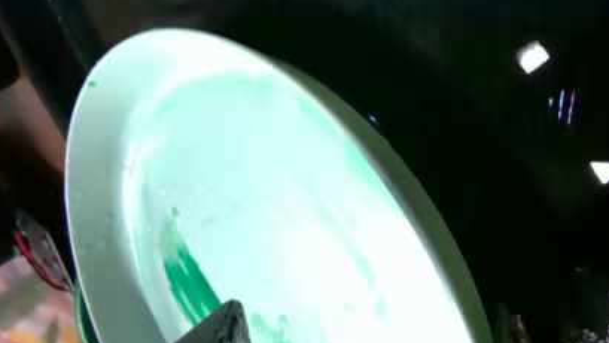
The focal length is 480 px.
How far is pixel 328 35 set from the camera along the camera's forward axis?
0.379 ft

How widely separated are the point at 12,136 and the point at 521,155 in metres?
0.41

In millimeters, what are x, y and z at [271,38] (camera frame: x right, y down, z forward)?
(-8, -36, 130)

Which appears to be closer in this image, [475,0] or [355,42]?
[475,0]

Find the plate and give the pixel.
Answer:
[277, 240]

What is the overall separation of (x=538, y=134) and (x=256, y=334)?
0.13 meters

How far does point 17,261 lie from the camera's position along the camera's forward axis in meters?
0.40

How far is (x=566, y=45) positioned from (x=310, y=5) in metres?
0.06

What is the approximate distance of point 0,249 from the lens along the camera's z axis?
38.6 cm

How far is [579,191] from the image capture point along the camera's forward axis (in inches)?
3.42

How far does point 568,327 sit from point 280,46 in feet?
0.32

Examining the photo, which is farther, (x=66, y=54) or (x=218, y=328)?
(x=66, y=54)

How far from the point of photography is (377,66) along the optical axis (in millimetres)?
109

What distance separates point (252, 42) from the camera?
0.14m

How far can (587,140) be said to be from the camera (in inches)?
3.21

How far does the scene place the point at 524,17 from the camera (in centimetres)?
8.1

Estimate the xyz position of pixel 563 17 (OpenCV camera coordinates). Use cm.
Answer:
(4.3, -2.6, 7.6)

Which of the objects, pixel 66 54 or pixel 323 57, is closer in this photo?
pixel 323 57
